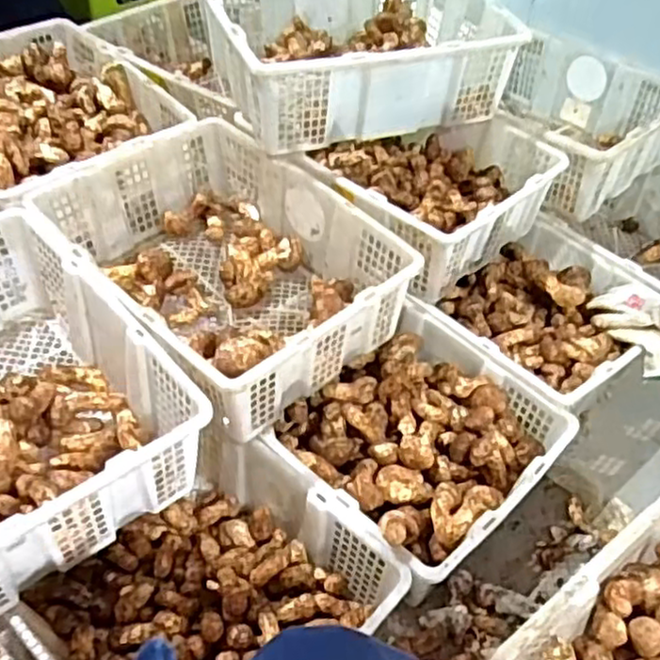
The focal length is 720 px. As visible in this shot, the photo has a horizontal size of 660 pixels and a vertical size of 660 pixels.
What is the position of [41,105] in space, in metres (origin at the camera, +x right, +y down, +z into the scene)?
(-0.518, -0.404, 1.338)

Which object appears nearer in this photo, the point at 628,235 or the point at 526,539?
the point at 526,539

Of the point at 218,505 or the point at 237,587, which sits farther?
the point at 218,505

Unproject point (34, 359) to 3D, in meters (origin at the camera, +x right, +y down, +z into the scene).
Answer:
(-0.427, 0.043, 1.069)

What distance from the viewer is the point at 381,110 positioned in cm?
117.7

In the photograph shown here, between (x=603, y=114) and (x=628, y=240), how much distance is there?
285mm

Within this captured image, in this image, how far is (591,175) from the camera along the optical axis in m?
1.272

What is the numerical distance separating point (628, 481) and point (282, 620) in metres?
0.617

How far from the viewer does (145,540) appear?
1015mm

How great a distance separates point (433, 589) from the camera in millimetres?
1001

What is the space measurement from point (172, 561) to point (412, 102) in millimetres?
800

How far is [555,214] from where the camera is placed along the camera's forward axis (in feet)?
4.514

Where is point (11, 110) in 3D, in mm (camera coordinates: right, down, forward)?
(-565, -390, 1323)

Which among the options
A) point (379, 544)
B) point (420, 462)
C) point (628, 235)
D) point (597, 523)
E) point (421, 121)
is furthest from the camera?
point (628, 235)

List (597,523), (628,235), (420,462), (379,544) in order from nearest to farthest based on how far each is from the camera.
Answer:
(379,544) < (420,462) < (597,523) < (628,235)

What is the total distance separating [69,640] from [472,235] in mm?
803

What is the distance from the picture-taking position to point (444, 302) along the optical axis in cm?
125.1

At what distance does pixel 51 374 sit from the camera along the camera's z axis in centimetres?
100.9

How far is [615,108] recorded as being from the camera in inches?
60.26

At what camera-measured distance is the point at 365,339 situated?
1.069 metres

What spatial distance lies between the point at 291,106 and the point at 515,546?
2.484ft

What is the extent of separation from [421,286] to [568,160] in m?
0.367

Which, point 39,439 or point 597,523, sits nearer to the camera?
point 39,439
